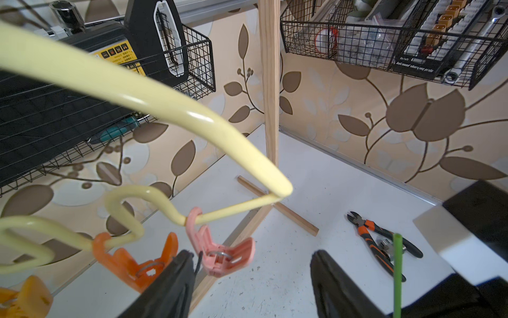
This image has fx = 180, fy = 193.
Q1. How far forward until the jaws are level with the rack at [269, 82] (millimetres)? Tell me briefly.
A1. Approx. 224 mm.

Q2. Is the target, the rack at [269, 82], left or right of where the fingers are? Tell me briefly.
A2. Should be right.

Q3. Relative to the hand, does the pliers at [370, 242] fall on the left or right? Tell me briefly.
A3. The pliers at [370, 242]? right.

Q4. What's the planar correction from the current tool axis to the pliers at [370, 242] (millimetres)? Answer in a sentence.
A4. Move the gripper 275 mm right and 265 mm down.

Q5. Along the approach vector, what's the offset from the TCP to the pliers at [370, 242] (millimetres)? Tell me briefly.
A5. Close to 226 mm.

